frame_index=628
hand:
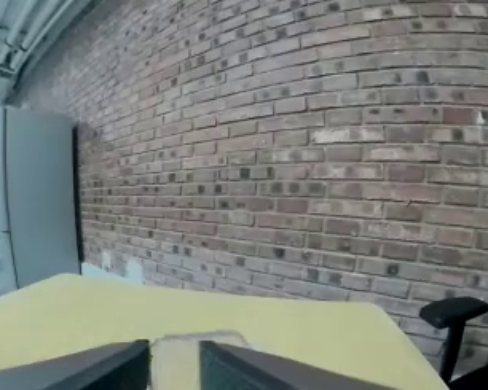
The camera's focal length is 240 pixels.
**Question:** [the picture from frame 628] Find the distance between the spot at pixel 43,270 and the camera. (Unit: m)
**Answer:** 1.22

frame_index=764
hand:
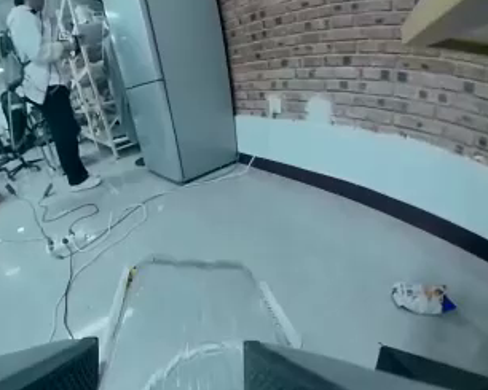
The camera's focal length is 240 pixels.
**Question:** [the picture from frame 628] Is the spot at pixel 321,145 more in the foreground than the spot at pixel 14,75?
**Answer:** Yes.

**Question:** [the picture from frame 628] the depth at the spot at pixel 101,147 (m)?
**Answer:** 1.39

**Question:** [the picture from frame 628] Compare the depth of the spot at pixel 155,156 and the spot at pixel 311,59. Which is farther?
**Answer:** spot at pixel 155,156

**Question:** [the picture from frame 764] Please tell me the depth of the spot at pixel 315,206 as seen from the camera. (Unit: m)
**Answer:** 1.28

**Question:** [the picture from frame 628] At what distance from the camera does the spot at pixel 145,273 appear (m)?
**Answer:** 1.23

